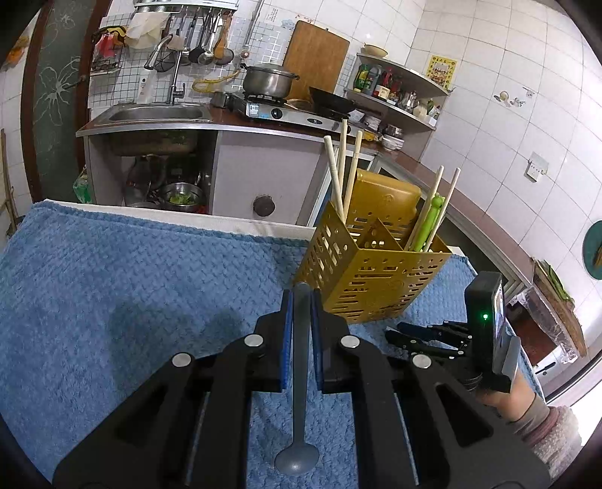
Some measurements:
closest between the green utensil at (429, 222) and the pot at (269, 81):
the green utensil
sensor-to-yellow slotted utensil holder at (371, 271) distance:
20.8 cm
closer to viewer the blue towel at (113, 293) vs the point at (494, 205):
the blue towel at (113, 293)
camera-to-sink counter at (151, 117) distance:
72.4 cm
camera-to-point at (251, 242) distance:
34.1 cm
the yellow slotted utensil holder at (371, 271) ↔ the point at (378, 210) distance:
8.9 cm
the point at (155, 307) depth estimate:
21.1 cm
